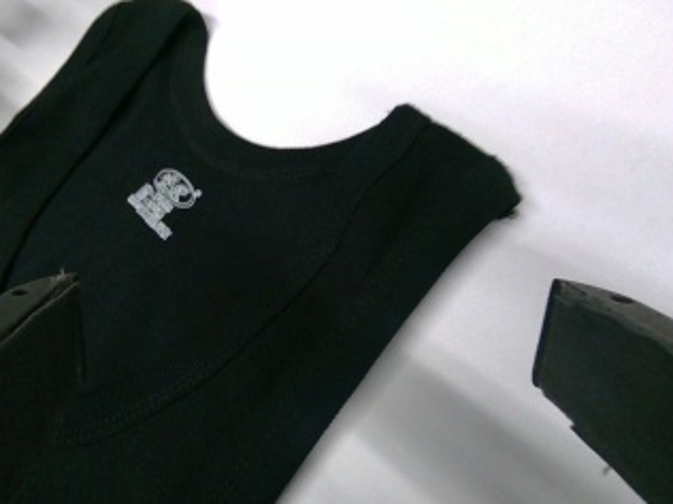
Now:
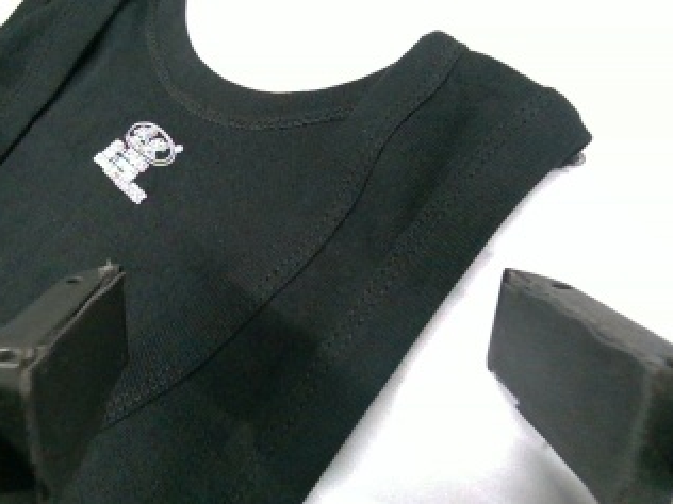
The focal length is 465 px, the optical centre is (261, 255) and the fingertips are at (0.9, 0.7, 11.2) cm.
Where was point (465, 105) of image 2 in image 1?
[425, 168]
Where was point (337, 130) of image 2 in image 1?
[325, 184]
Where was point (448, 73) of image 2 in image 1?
[413, 140]
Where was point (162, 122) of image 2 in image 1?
[184, 170]
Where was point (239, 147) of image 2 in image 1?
[247, 194]
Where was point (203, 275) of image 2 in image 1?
[217, 301]
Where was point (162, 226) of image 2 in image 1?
[185, 259]
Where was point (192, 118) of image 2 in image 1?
[209, 167]
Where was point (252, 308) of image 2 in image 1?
[256, 328]
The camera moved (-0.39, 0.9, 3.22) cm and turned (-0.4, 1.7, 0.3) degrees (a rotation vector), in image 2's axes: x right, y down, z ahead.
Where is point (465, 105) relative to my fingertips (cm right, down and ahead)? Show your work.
Same point in image 1: (425, 168)
Lens distortion: small
Without the rotation = (425, 168) rotated by (0.4, -1.7, -0.3) degrees = (409, 165)
Shift in y = 165 - 105 = 60 px
Pixels from centre = 165 - 255 = -90 px
Depth = (focal length × move down - pixels from centre × move ahead) / shift = (465 × 0.9 - (-90) × 3.22) / 60 = (418.5 - (-289.8)) / 60 = 708.3 / 60 = 11.8 cm
Right of the camera = (x - centre x) × depth / focal length = (465 - 261) × 11.8 / 465 = 5.2 cm
Down from the camera = (y - centre y) × depth / focal length = (105 - 255) × 11.8 / 465 = -3.8 cm
Offset = (right, down, depth) - fingertips = (5.2, -3.8, 11.8) - (0.9, 0.7, 11.2) = (4.3, -4.5, 0.6) cm
Between the fingers? no
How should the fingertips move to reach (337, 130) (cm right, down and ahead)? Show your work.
Same point in image 1: (325, 184)
Lens distortion: small
Without the rotation = (325, 184) rotated by (0.4, -1.7, -0.3) degrees = (311, 181)
Shift in y = 181 - 130 = 51 px
Pixels from centre = 181 - 255 = -74 px
Depth = (focal length × move down - pixels from centre × move ahead) / shift = (465 × 0.9 - (-74) × 3.22) / 51 = (418.5 - (-238.28)) / 51 = 656.78 / 51 = 12.9 cm
Right of the camera = (x - centre x) × depth / focal length = (337 - 261) × 12.9 / 465 = 2.1 cm
Down from the camera = (y - centre y) × depth / focal length = (130 - 255) × 12.9 / 465 = -3.5 cm
Offset = (right, down, depth) - fingertips = (2.1, -3.5, 12.9) - (0.9, 0.7, 11.2) = (1.2, -4.2, 1.7) cm
Between the fingers? no
